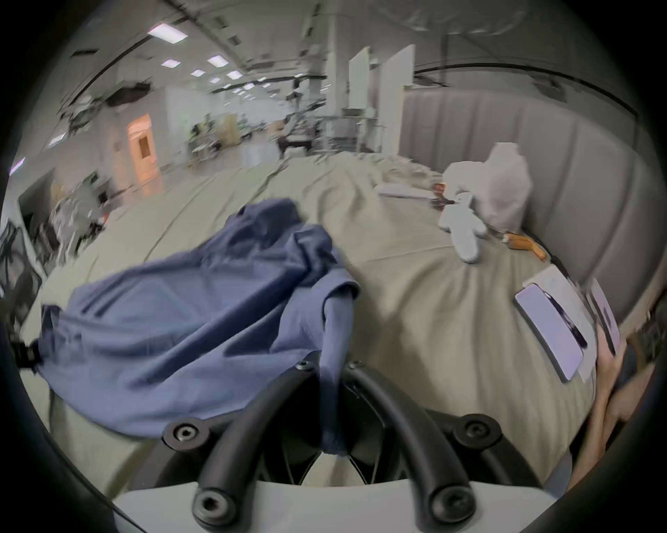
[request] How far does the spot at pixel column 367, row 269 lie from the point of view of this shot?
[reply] 25.3 cm
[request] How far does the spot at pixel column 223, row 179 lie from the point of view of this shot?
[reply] 61.2 cm
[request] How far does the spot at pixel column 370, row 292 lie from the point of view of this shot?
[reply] 22.4 cm
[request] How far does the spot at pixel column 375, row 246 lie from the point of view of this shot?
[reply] 28.9 cm
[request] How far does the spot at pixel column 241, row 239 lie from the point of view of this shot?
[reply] 27.0 cm
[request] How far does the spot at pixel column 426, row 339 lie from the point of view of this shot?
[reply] 17.8 cm
